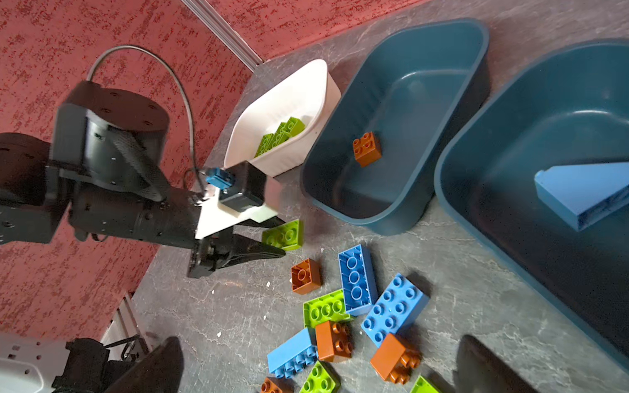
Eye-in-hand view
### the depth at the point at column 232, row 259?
29.7 cm

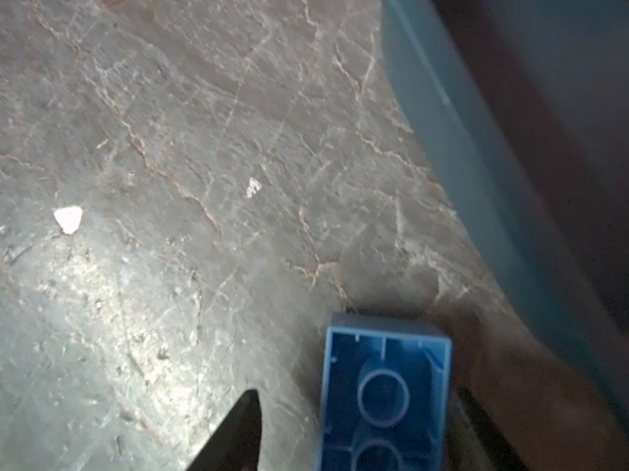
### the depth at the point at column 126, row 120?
12.7 cm

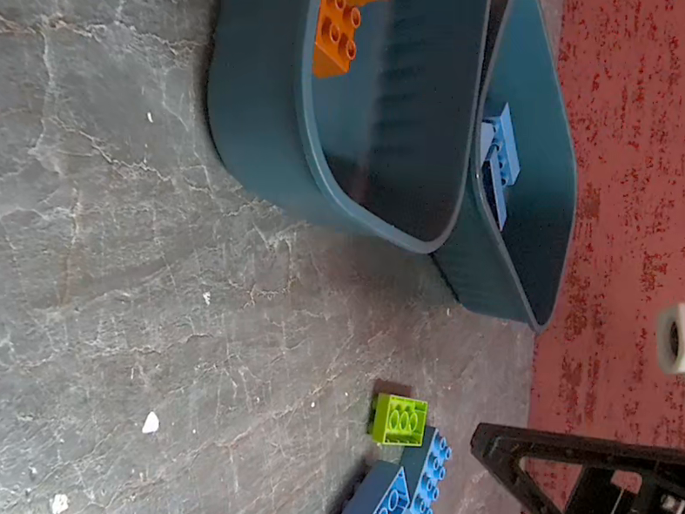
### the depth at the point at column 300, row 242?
33.3 cm

